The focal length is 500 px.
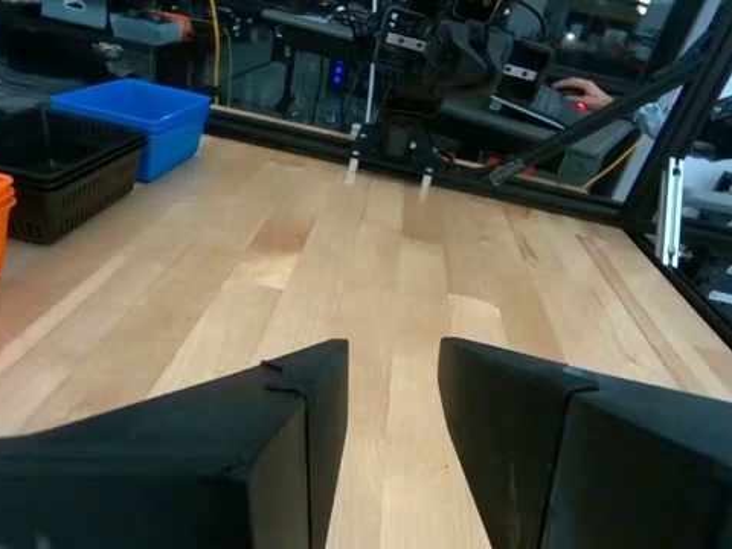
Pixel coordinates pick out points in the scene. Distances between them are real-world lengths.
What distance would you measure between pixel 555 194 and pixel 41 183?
632 millimetres

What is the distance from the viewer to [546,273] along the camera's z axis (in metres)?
0.537

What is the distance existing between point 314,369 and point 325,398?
10 millimetres

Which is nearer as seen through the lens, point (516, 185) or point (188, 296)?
point (188, 296)

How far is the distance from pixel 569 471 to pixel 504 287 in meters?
0.440

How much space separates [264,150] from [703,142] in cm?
57.1

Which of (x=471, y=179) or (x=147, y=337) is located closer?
(x=147, y=337)

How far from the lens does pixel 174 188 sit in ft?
1.751

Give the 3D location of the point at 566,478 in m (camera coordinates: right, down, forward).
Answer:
(0.026, 0.027, 0.065)

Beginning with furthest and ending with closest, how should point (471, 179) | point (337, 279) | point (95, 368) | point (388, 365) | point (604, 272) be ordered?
point (471, 179) > point (604, 272) > point (337, 279) > point (388, 365) > point (95, 368)

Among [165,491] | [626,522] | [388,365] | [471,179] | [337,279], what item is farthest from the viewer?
[471,179]

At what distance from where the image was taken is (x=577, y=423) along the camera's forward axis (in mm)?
64

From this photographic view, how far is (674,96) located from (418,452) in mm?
579

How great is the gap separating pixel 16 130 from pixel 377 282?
0.389 metres

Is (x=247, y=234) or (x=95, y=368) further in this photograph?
(x=247, y=234)

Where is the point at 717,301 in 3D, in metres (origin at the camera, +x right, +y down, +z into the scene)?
(0.460, 0.035, 0.658)

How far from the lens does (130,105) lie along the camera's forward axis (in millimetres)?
620

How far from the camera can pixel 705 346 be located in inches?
18.53

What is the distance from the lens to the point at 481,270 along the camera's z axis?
513 mm

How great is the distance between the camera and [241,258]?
438 mm

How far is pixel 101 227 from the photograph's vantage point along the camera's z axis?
1.425 ft

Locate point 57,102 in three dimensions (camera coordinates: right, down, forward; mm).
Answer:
(-337, -187, 521)

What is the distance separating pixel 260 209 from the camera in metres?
0.530
